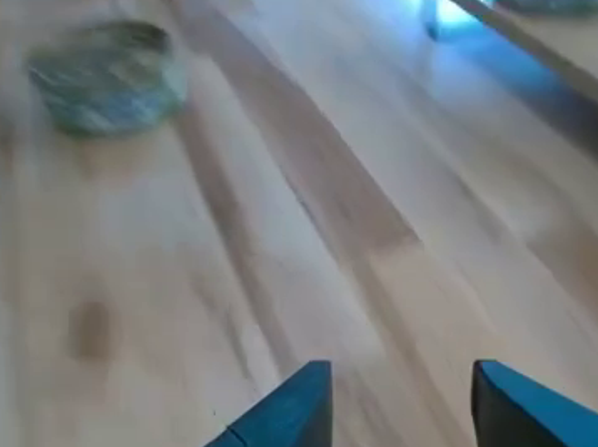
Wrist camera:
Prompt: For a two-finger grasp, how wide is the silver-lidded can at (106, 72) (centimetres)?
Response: About 7.9 centimetres.

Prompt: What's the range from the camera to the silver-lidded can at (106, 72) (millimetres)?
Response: About 314 millimetres.

